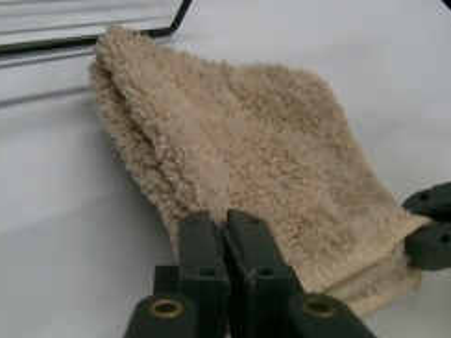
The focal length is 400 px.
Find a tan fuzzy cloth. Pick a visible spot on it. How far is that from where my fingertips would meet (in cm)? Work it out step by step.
Where the fingertips would meet: at (212, 248), depth ≈ 11.4 cm
Tan fuzzy cloth: at (233, 139), depth ≈ 16.7 cm
Forward = object depth - fingertip depth = 16.7 - 11.4 = 5.3 cm
Right of the fingertips ≈ 1.4 cm
Down from the fingertips ≈ -4.2 cm
Total distance = sqrt(forward^2 + right^2 + down^2) = sqrt(5.3^2 + 1.4^2 + (-4.2)^2) = 6.9 cm
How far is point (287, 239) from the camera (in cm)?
14.2
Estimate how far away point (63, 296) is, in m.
0.127
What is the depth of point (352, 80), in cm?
26.1
